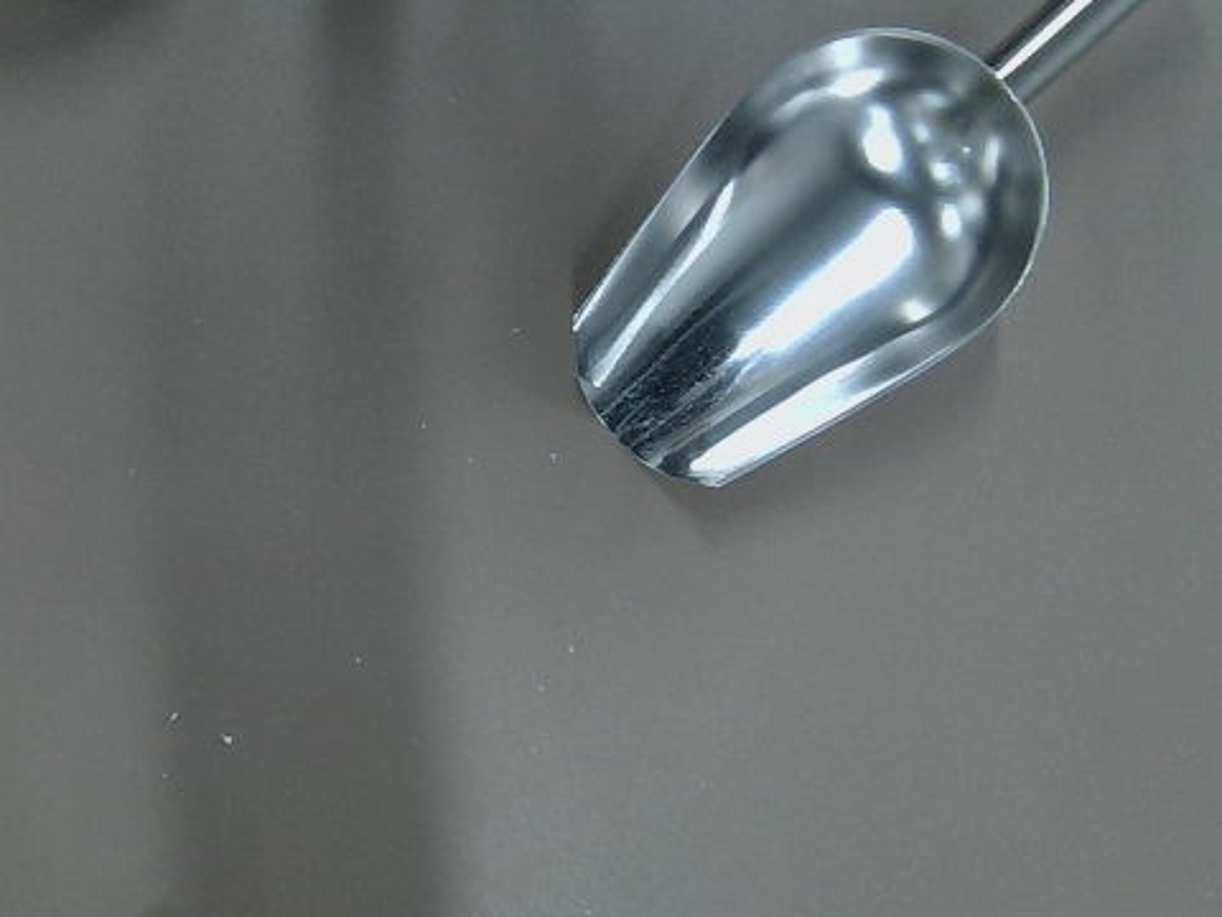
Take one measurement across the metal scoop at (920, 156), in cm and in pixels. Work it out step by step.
Physical size ≈ 8.9 cm
Endpoints: (812, 48), (1030, 266)
Size in pixels = √((1030 − 812)² + (266 − 48)²) = 308 px
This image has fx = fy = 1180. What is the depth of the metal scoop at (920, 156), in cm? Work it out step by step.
Distance = focal length × physical size ÷ size in pixels = 1180 × 8.9 ÷ 308 = 34.1 cm
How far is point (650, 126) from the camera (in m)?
0.38
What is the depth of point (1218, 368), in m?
0.37
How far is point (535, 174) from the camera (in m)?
0.38
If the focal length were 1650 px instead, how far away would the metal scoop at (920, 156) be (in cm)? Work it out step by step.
Distance = focal length × physical size ÷ size in pixels = 1650 × 8.9 ÷ 308 = 47.7 cm
